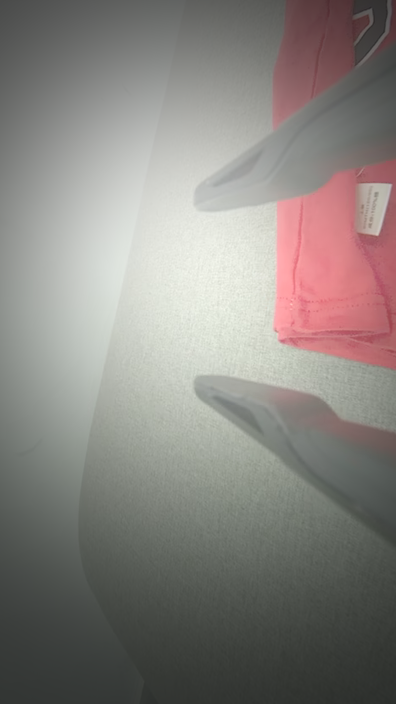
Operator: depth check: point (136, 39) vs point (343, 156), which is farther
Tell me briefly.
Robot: Between point (136, 39) and point (343, 156), the one lying at greater depth is point (136, 39).
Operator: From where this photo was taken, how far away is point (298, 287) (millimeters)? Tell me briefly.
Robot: From the viewpoint of this photo, point (298, 287) is 208 mm away.
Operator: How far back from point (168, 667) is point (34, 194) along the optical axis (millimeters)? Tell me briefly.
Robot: Relative to point (168, 667), point (34, 194) is further back by 222 mm.
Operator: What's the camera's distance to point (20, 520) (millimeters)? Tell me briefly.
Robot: The range from the camera to point (20, 520) is 595 mm.
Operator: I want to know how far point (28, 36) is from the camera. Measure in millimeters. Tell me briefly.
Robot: In camera coordinates, point (28, 36) has a depth of 500 mm.
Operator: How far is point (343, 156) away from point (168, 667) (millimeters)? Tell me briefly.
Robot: The straight-line distance between point (343, 156) and point (168, 667) is 362 mm.
